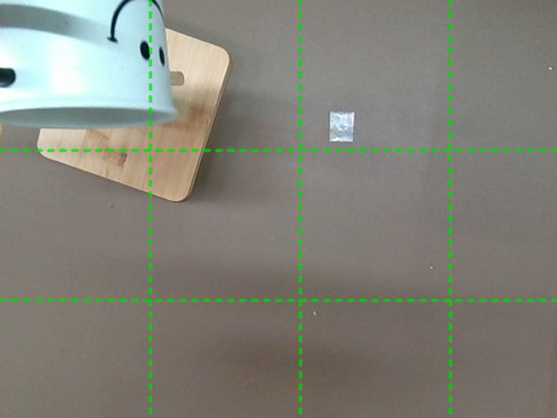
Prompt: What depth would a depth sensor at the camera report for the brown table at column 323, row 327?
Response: 524 millimeters.

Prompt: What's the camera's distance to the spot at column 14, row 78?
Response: 229 millimeters.

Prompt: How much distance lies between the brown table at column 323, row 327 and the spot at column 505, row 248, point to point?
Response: 207 millimeters.

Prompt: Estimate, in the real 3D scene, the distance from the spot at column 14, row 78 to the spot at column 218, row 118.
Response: 302 millimeters.

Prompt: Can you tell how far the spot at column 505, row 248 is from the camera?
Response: 505 millimeters.

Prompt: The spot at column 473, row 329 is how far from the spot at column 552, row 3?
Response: 336 millimeters.

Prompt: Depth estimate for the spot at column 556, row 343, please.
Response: 504 millimeters.

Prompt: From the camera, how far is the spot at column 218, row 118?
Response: 524 millimeters.

